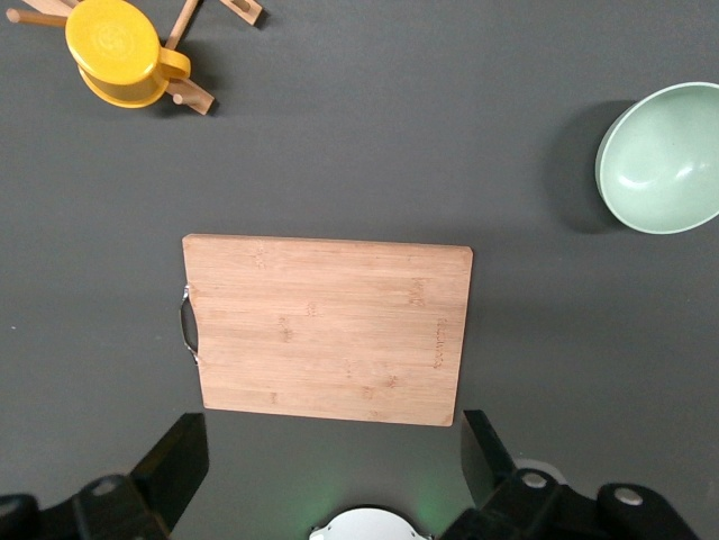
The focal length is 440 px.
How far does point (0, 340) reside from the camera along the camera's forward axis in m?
0.582

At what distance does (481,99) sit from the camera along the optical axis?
43.6 cm

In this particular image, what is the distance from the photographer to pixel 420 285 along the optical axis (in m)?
0.495

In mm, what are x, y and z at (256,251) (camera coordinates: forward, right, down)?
(498, -121, -27)

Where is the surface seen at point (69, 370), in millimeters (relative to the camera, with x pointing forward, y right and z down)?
(592, -403, 131)

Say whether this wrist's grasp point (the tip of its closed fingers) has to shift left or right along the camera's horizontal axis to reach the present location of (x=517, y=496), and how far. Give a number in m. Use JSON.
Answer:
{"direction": "right", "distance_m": 0.046}

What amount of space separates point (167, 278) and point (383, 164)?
29.5cm

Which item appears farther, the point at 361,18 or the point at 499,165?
the point at 499,165

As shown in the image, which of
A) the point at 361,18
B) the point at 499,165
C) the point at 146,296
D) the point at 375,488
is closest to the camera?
the point at 361,18

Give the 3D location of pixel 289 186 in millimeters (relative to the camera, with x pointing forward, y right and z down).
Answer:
(482, -81, -98)

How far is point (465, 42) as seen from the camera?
1.377ft

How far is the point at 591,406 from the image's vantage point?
54.6cm

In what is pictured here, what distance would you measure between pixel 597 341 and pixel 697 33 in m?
0.325

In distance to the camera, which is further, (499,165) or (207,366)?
(207,366)

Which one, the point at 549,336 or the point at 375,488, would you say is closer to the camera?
the point at 549,336

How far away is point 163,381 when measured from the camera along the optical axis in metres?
0.585

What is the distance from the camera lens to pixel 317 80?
442mm

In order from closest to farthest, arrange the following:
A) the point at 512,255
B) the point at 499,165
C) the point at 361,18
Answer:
the point at 361,18, the point at 499,165, the point at 512,255

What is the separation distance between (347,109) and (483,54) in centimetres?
14.3

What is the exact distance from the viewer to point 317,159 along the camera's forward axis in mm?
469

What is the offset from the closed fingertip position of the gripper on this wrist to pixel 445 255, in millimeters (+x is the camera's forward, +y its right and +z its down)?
(317, 101, -83)

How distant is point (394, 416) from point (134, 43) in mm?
484

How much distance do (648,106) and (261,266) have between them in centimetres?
42.5

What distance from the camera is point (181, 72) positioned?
1.316ft

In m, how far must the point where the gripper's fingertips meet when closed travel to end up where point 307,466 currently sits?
0.501

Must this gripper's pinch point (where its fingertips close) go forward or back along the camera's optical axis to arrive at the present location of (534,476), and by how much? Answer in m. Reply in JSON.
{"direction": "back", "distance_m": 0.059}

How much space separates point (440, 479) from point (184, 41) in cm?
62.0
